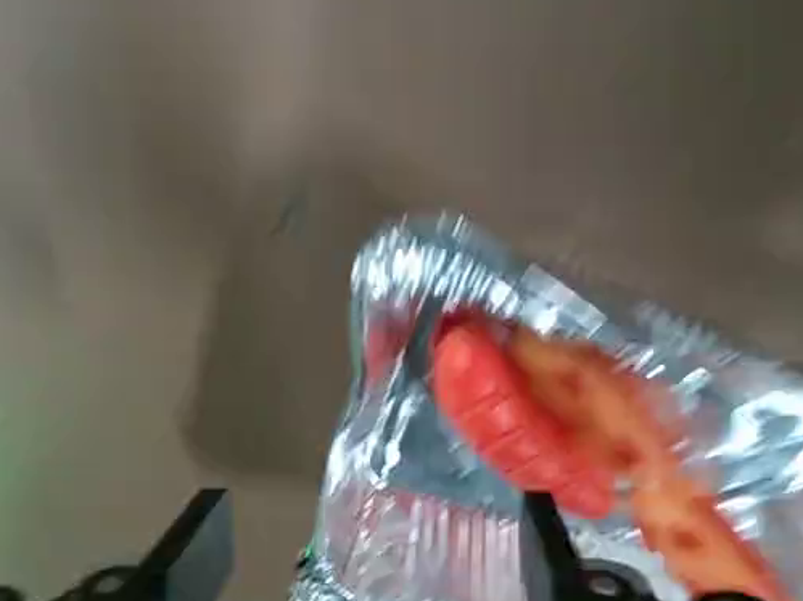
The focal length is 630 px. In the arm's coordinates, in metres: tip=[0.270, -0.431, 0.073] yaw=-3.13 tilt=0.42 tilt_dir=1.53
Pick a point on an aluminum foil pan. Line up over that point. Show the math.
Aluminum foil pan: at (425, 542)
Spot straight below the gripper: (389, 405)
Offset right in the image ~ 0.011 m
Offset up in the image ~ -0.044 m
Image right, in the arm's axes = (cos(yaw), sin(yaw)) = (cos(-3.13), sin(-3.13)) = (-1.000, -0.012)
Image up, in the arm's axes = (-sin(yaw), cos(yaw)) = (0.012, -1.000)
Move = offset right * image right + offset up * image up = 0.011 * (-1.000, -0.012) + (-0.044) * (0.012, -1.000) = (-0.012, 0.044) m
Goal = tip + move = (0.270, -0.431) + (-0.012, 0.044) = (0.258, -0.387) m
Distance to move = sqrt((-0.012)**2 + 0.044**2) = 0.046 m
Lined up before moving (within 0.02 m)? 0.046 >= 0.02, so no
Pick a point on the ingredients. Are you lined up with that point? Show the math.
Ingredients: at (576, 437)
Spot straight below the gripper: (389, 405)
Offset right in the image ~ 0.063 m
Offset up in the image ~ -0.025 m
Image right, in the arm's axes = (cos(yaw), sin(yaw)) = (cos(-3.13), sin(-3.13)) = (-1.000, -0.012)
Image up, in the arm's axes = (-sin(yaw), cos(yaw)) = (0.012, -1.000)
Move = offset right * image right + offset up * image up = 0.063 * (-1.000, -0.012) + (-0.025) * (0.012, -1.000) = (-0.063, 0.024) m
Goal = tip + move = (0.270, -0.431) + (-0.063, 0.024) = (0.207, -0.407) m
Distance to move = sqrt((-0.063)**2 + 0.024**2) = 0.067 m
Lined up (within 0.02 m)? 0.067 >= 0.02, so no
